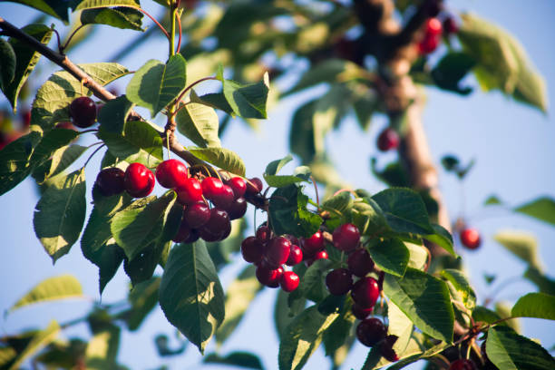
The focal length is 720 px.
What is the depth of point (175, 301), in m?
0.446
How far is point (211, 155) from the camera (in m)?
0.426
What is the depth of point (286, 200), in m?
0.439
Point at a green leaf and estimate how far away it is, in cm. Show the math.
Pixel: (192, 293)
Opposite edges: (184, 244), (201, 352)
Size in pixels = √((201 - 184)² + (352 - 244)²) = 109 px
Real size ≈ 6.8 cm
Distance = focal length · real size / size in pixels = 720 · 6.8 / 109 = 44.9 cm
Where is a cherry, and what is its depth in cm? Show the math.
Pixel: (139, 180)
Opposite edges: (134, 162), (142, 197)
Size in pixels = √((142 - 134)² + (197 - 162)²) = 36 px
Real size ≈ 2.1 cm
Distance = focal length · real size / size in pixels = 720 · 2.1 / 36 = 42.0 cm
